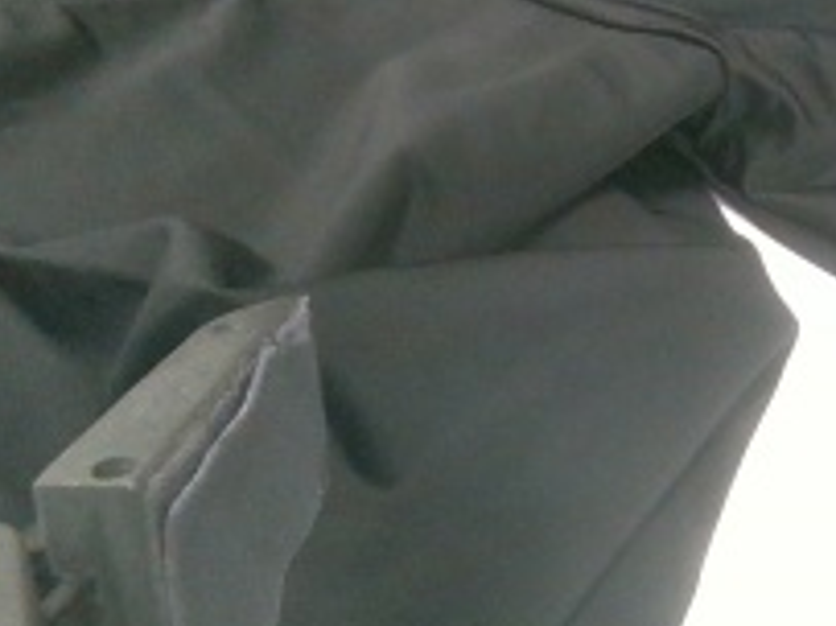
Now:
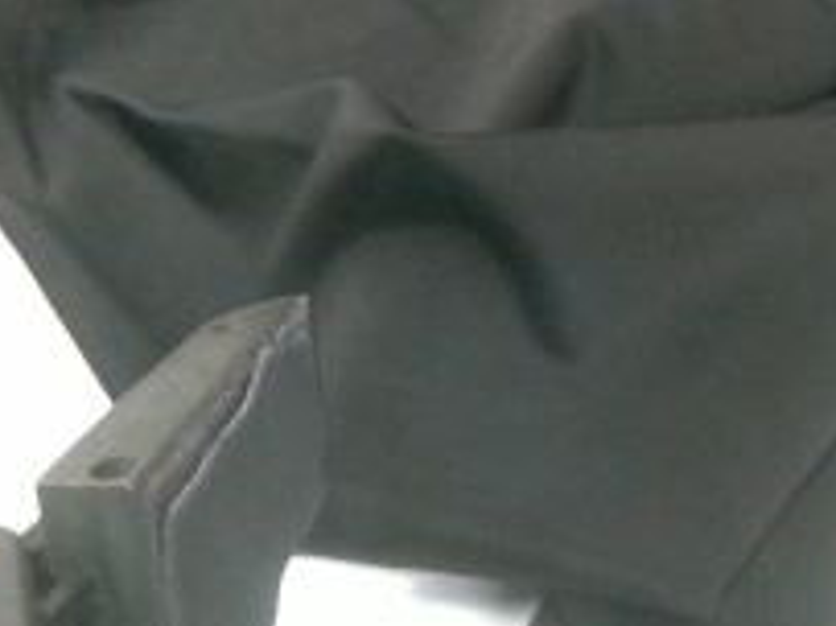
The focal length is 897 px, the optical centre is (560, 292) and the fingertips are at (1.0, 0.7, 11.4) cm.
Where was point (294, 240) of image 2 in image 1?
[126, 380]
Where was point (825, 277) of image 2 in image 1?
[618, 392]
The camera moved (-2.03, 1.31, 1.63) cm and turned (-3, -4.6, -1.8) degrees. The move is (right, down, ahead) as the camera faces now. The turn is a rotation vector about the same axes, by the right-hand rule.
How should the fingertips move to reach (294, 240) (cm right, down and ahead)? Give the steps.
Same point in image 1: (126, 380)
Lens distortion: small
With the camera's turn undone = (126, 380) rotated by (3, 4.6, 1.8) degrees = (211, 319)
Shift in x = 211 - 294 = -83 px
Pixels from centre = 211 - 560 = -349 px
Depth = (focal length * move right - pixels from centre * move ahead) / shift = (897 * (-2.03) - (-349) * 1.63) / (-83) = (-1820.91 - (-568.87)) / (-83) = -1252.04 / (-83) = 15.1 cm
Right of the camera = (x - centre x) * depth / focal length = (294 - 560) * 15.1 / 897 = -4.5 cm
Down from the camera = (y - centre y) * depth / focal length = (240 - 292) * 15.1 / 897 = -0.9 cm
Offset = (right, down, depth) - fingertips = (-4.5, -0.9, 15.1) - (1.0, 0.7, 11.4) = (-5.5, -1.6, 3.7) cm
Between the fingers? no
